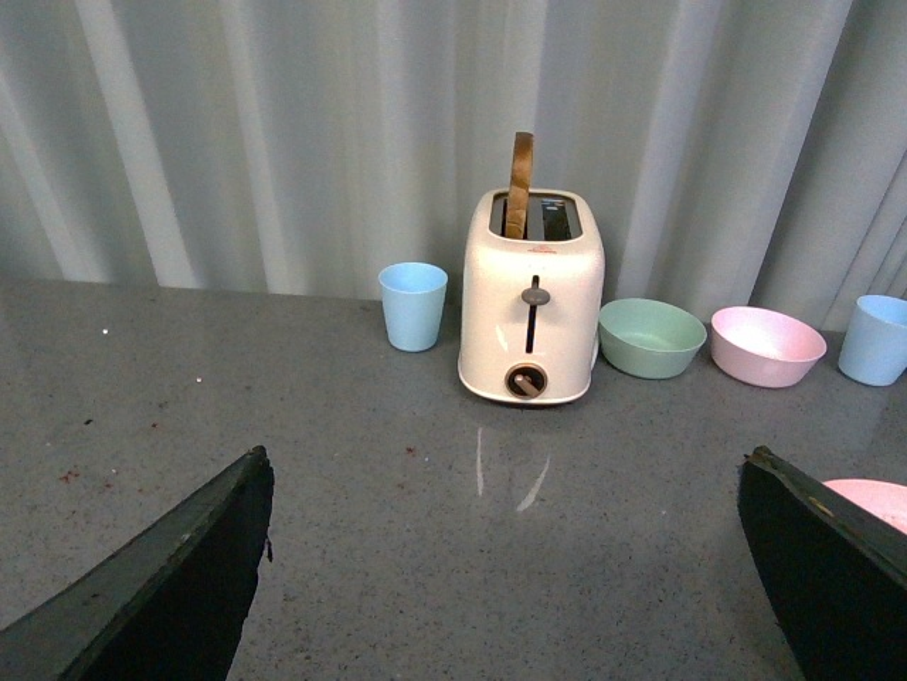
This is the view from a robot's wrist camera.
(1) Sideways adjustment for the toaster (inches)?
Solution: Right: 2.3 in.
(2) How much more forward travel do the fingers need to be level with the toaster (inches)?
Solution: 14.7 in.
